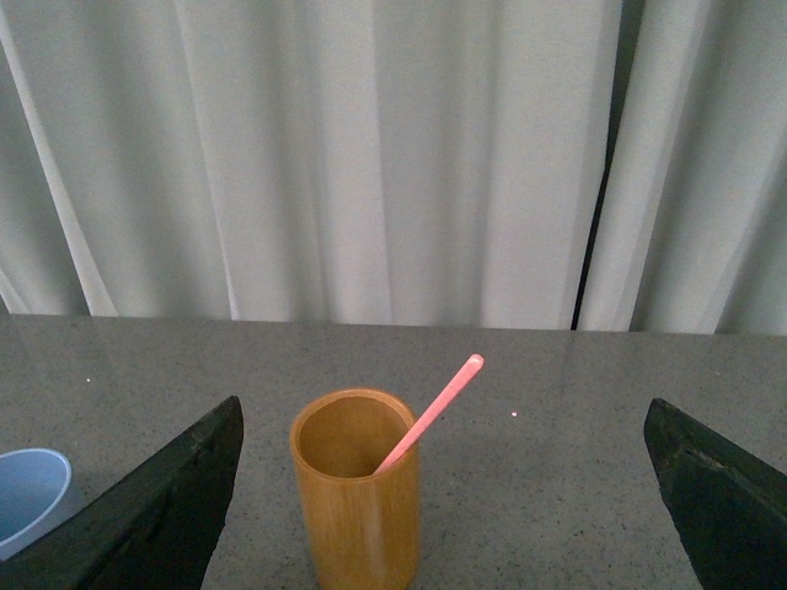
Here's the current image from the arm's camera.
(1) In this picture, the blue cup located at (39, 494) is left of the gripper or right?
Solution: left
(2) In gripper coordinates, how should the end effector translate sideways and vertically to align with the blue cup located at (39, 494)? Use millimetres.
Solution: left: 255; down: 217
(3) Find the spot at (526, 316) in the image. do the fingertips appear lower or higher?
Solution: lower
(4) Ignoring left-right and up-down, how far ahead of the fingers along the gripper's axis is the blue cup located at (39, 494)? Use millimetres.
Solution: 148
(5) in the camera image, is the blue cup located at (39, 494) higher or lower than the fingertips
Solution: lower
